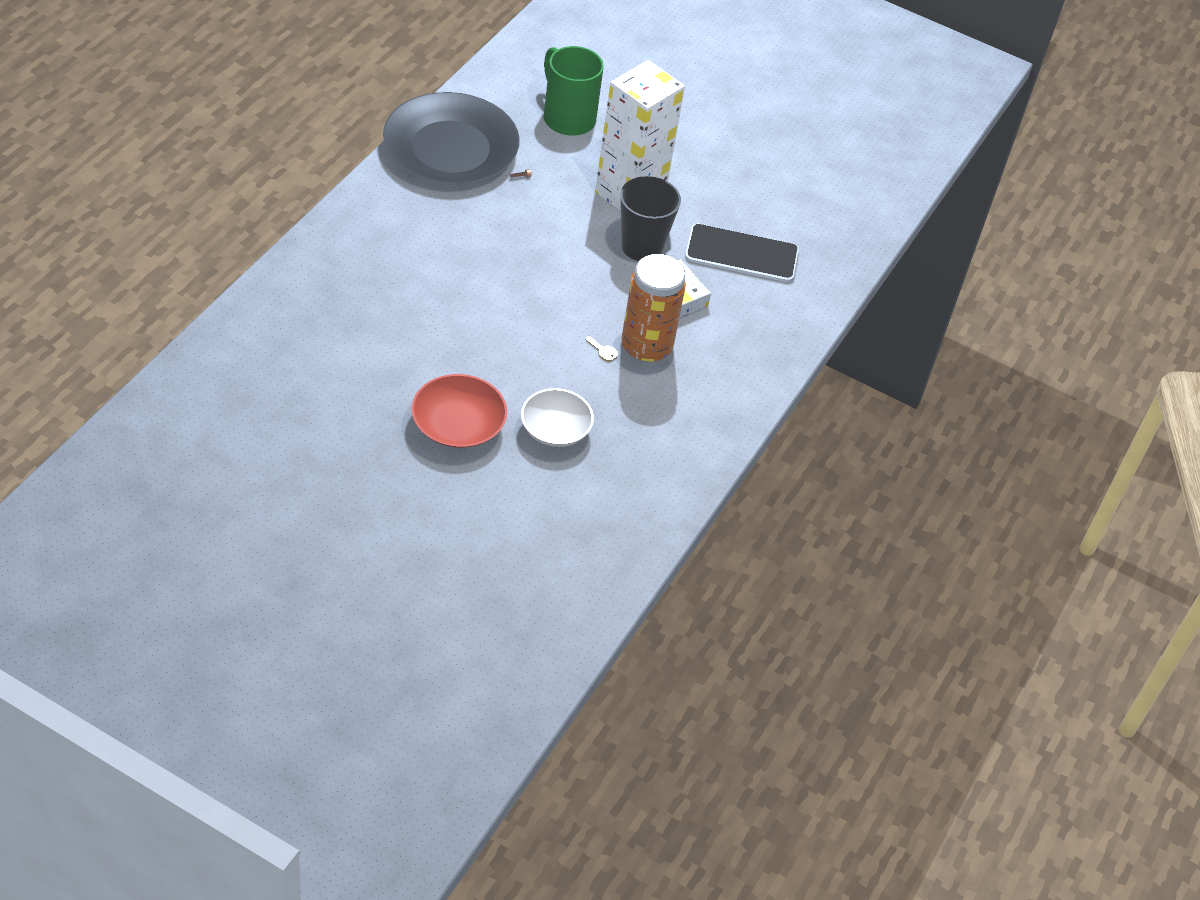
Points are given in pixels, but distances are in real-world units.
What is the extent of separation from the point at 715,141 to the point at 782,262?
265mm

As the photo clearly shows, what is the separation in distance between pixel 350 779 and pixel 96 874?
44.3 centimetres

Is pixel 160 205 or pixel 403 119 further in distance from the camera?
pixel 160 205

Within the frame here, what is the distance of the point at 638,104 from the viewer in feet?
8.282

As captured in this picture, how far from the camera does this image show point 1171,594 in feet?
11.161

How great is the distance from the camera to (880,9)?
9.976ft

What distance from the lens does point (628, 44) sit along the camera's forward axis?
2.916 m

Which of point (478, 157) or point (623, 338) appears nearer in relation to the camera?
point (623, 338)

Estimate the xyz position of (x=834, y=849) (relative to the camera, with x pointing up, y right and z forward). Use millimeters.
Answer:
(-632, 371, 3002)

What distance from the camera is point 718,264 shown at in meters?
2.618

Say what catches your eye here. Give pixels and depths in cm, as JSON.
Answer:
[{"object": "cup", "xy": [647, 215], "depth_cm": 262.9}, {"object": "mug", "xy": [572, 89], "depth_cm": 270.2}]

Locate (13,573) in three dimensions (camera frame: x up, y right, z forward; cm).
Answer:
(-14.2, -67.4, 218.1)

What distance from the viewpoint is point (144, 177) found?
3.801m

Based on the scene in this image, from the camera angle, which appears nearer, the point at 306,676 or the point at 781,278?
the point at 306,676

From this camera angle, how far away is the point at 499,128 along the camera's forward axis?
2740 mm

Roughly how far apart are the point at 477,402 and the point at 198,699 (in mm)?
542

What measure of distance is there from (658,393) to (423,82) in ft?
5.981

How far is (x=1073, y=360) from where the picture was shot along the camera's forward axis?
147.70 inches
